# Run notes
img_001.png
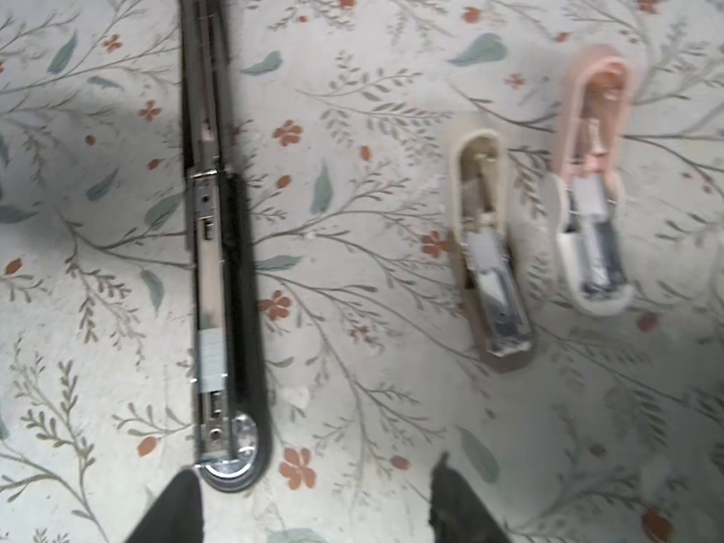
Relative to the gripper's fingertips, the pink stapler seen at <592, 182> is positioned 13.1 cm to the right, 0.5 cm up and 14.4 cm forward.
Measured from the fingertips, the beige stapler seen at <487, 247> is 15.4 cm away.
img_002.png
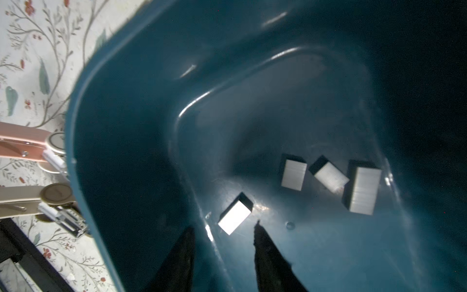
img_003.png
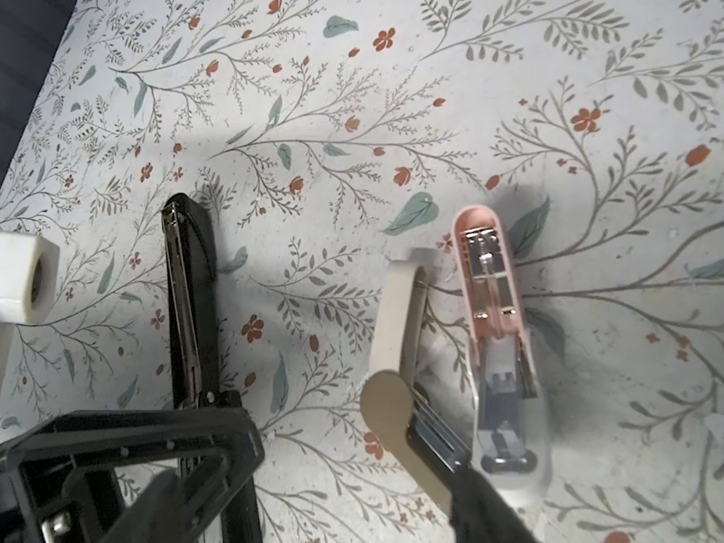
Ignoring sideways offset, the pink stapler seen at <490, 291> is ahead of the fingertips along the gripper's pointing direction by 10.9 cm.
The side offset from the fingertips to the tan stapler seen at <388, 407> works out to 3.3 cm to the right.
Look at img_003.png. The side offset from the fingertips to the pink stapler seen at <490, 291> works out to 7.6 cm to the right.
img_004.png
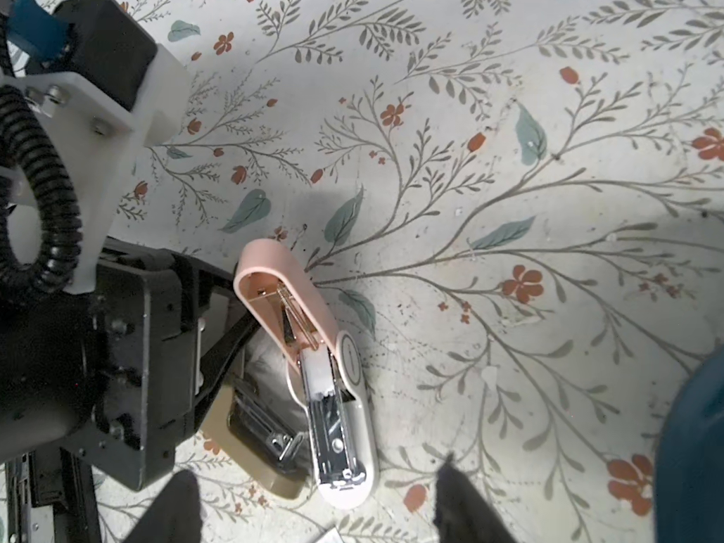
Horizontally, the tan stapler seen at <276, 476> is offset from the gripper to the left.
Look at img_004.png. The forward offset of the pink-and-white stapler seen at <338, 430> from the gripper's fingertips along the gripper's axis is 8.0 cm.
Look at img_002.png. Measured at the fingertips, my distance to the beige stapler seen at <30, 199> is 19.6 cm.
